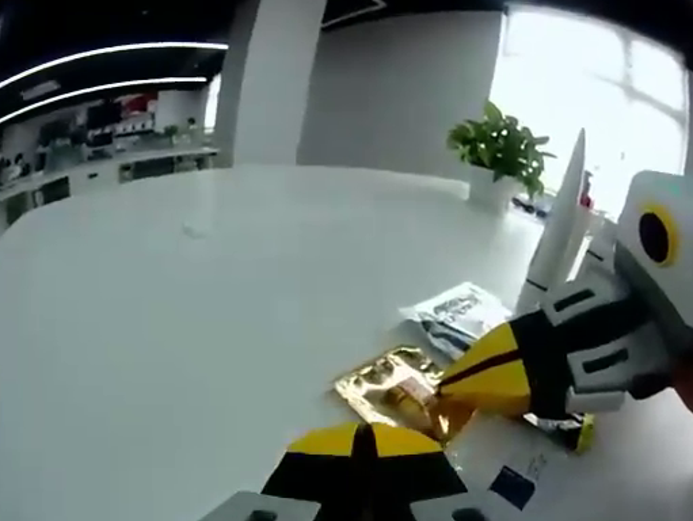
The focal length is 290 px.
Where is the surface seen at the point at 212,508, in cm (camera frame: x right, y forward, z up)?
(-5.4, 7.0, -9.1)

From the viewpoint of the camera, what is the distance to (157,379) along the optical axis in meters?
0.123

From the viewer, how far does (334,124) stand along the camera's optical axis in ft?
10.413

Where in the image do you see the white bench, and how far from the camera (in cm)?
(159, 330), 15.7 cm

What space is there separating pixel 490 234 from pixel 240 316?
500 millimetres

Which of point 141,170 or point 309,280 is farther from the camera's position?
point 141,170

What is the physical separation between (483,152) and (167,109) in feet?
19.653

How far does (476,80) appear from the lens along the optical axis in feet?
6.487

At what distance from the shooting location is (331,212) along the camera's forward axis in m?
0.462

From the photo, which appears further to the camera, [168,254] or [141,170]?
[141,170]

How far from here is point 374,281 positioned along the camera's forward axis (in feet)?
0.853

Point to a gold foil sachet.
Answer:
[392, 387]

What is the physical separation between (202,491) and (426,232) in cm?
42.6

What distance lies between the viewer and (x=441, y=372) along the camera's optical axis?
0.512ft

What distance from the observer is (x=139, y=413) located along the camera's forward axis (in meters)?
0.100

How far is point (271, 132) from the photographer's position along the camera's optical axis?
8.364ft

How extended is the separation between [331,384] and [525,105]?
258.0 cm

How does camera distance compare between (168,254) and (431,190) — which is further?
(431,190)

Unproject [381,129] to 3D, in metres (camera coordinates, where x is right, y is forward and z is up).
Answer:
(0.347, 2.759, 1.367)

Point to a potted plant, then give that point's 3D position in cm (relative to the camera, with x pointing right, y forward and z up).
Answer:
(501, 147), at (48.1, 77.0, 37.4)
